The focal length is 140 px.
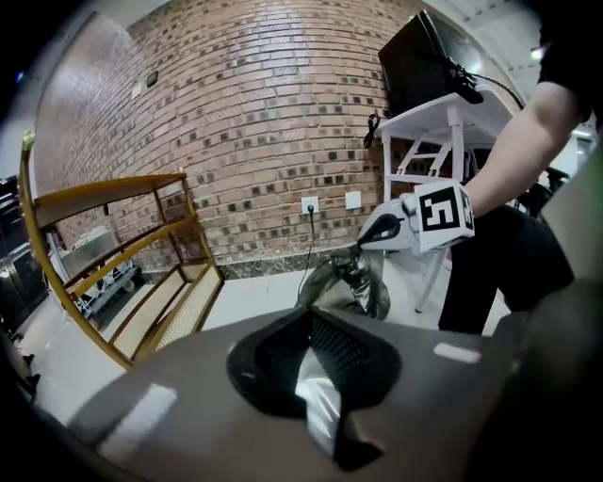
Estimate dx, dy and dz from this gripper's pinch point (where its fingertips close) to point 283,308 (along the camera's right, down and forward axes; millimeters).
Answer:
(-112, 269, 511)

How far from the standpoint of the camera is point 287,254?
0.839 meters

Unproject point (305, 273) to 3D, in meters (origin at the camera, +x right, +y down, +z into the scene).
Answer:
(0.002, 0.209, 0.850)

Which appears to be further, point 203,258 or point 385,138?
point 203,258

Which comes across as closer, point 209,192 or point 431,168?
point 431,168

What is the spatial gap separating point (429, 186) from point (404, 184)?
2.579 feet

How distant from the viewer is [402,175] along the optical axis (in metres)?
0.471

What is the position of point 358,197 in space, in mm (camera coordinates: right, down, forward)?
(291, -231, 740)

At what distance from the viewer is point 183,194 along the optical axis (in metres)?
0.633

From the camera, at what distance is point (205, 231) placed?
729 millimetres

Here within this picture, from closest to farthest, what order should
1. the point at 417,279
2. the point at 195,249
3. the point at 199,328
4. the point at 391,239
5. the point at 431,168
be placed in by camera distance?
the point at 391,239 → the point at 431,168 → the point at 199,328 → the point at 417,279 → the point at 195,249

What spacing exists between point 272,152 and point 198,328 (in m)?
0.899

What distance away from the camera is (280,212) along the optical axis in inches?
28.99

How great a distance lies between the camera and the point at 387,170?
571 mm

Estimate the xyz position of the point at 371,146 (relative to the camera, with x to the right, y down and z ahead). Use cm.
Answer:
(35.1, -49.4, 64.1)

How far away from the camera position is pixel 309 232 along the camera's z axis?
799 millimetres

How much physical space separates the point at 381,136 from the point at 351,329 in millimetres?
857

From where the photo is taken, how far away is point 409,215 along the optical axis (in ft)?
0.620

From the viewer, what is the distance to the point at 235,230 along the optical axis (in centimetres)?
74.8

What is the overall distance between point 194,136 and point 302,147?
1.870 ft

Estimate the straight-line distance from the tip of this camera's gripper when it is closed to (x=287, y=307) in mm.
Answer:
588

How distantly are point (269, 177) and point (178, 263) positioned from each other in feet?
2.577

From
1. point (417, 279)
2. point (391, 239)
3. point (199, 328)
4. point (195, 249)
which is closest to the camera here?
point (391, 239)

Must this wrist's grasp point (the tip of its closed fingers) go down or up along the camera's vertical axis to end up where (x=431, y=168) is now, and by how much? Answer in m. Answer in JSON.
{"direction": "up", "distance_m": 0.283}

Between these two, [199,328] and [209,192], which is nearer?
[199,328]

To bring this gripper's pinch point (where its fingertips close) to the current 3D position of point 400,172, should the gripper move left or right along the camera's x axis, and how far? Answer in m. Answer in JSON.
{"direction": "right", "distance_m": 0.390}

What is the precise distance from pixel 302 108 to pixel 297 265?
0.847m
